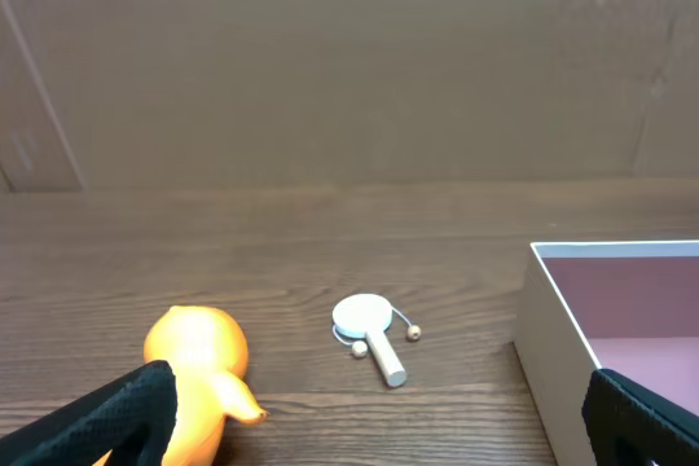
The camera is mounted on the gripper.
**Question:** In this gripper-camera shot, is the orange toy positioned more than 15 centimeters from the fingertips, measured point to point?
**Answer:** Yes.

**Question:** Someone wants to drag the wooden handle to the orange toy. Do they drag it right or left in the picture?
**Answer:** left

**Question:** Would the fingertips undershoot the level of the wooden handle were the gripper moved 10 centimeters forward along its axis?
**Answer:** Yes.

